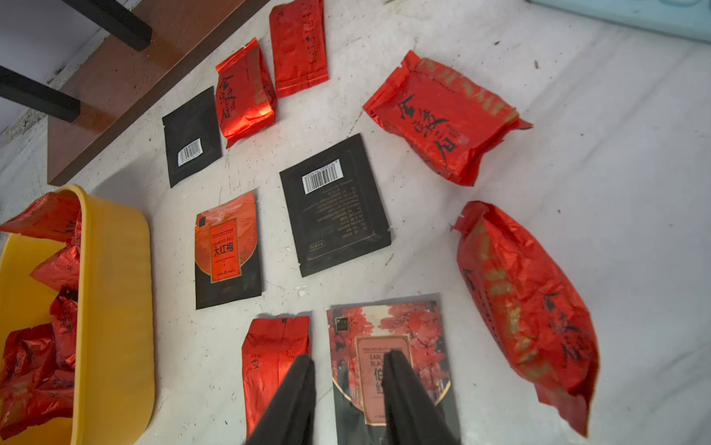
depth of the surface at [329, 19]
In centimetres, please. Leave out the unit.

24.5

What is the distance between the camera and the surface at [73, 437]? In centimetres, please. Leave out the unit.

18.5

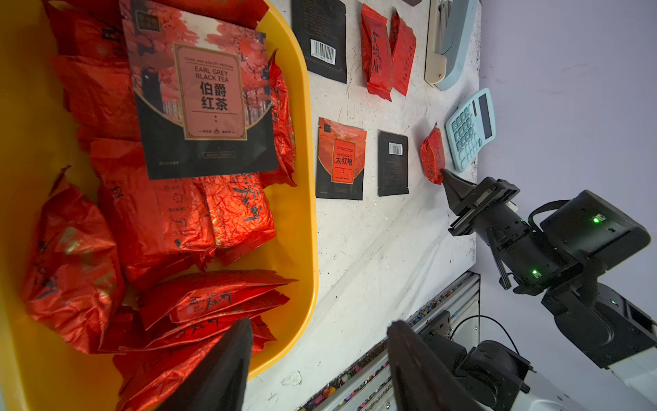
depth of the black Earl Grey sachet at [202, 99]
In centimetres, please. Leave out the unit.

14.2

What is the distance between the camera and the surface at [434, 223]? In centimetres, please. Leave out the unit.

46.4

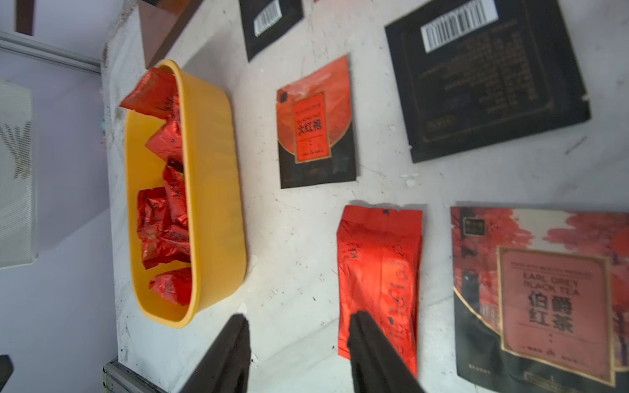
depth of the red sachet at [380, 269]
In centimetres, please. Leave out the unit.

17.3

What is the distance between the camera and the red emblem at [555, 293]? In centimetres, please. Leave out the unit.

13.3

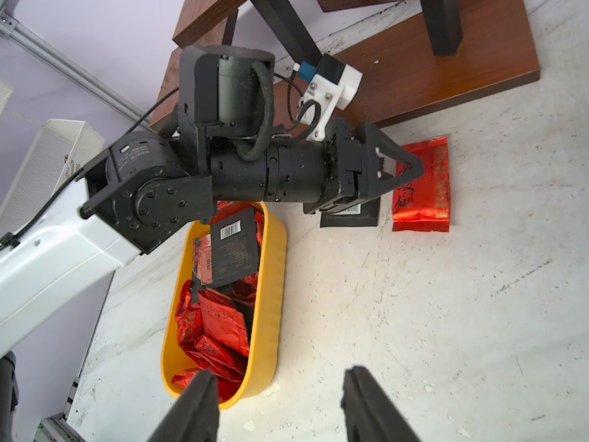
depth of the storage box at [275, 287]
In centimetres, please. Leave out the unit.

37.7

What is the distance between the camera and the barcoded black sachet at [230, 248]? In centimetres, please. Leave out the unit.

39.4

